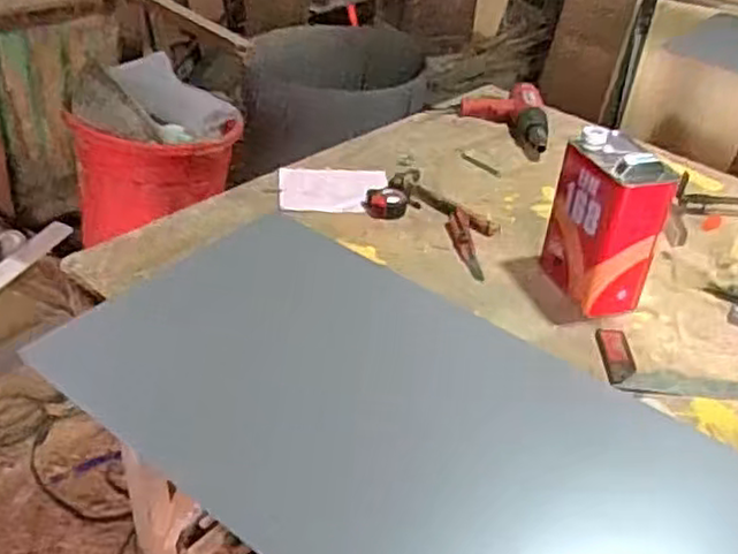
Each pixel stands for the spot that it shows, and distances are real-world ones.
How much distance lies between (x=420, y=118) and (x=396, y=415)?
2.729 feet

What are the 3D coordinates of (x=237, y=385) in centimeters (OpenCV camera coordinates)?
(-23.0, 19.0, 137.4)

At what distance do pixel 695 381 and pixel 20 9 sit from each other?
2.352m

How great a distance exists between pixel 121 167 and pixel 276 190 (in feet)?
2.853

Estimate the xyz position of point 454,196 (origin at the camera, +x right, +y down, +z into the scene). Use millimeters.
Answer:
(176, -166, 1618)

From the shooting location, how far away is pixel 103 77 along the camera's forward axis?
85.50 inches

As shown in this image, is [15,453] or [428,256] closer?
[428,256]

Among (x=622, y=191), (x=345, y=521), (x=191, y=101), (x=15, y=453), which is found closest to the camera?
(x=622, y=191)

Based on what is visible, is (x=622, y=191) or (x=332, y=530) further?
(x=332, y=530)

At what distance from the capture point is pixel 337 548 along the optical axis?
1.335 metres

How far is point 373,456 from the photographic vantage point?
134.4cm

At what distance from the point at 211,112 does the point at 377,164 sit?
2.978ft

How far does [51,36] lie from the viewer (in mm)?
2648

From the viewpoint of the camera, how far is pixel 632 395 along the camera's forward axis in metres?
1.135

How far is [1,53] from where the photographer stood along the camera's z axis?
2571mm

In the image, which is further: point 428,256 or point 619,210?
point 428,256

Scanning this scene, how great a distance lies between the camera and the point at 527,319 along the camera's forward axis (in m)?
1.279

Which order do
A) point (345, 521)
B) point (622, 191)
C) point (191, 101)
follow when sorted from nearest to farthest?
1. point (622, 191)
2. point (345, 521)
3. point (191, 101)

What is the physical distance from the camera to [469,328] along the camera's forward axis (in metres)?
1.308

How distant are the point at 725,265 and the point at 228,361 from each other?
92.9 cm

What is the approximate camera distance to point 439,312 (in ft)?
4.366

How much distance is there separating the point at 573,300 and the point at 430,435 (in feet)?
1.089

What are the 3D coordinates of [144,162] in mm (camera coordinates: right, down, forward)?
(-639, -324, 2226)
